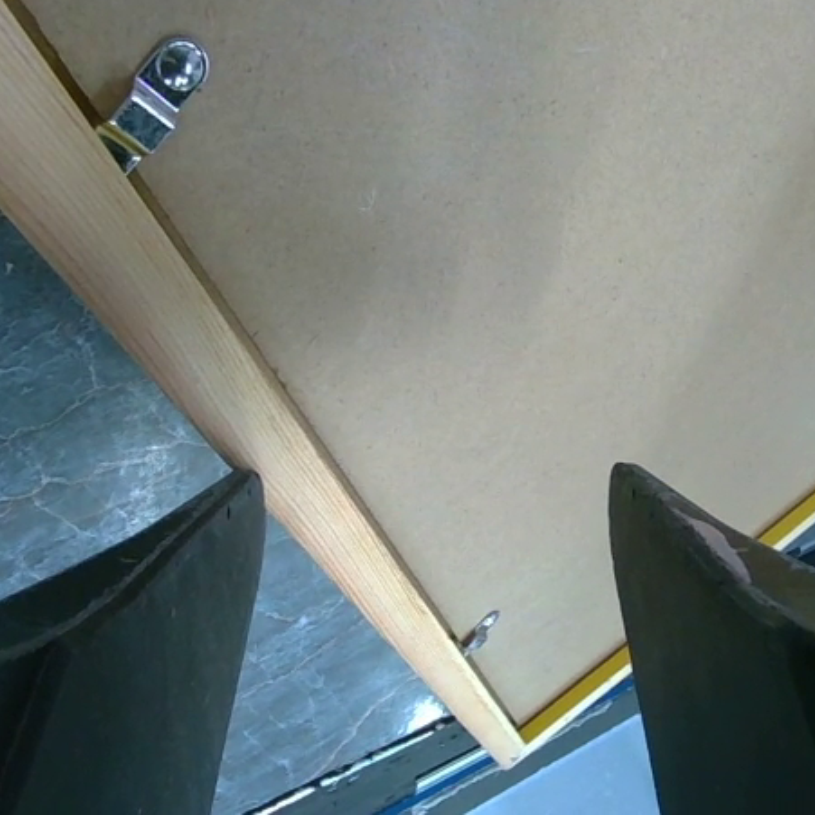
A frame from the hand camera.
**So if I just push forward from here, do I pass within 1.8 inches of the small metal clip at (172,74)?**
No

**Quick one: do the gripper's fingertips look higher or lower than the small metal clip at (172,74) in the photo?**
Lower

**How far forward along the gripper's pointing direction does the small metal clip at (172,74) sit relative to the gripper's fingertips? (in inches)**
0.9 inches

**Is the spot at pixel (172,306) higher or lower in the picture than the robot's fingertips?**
Higher

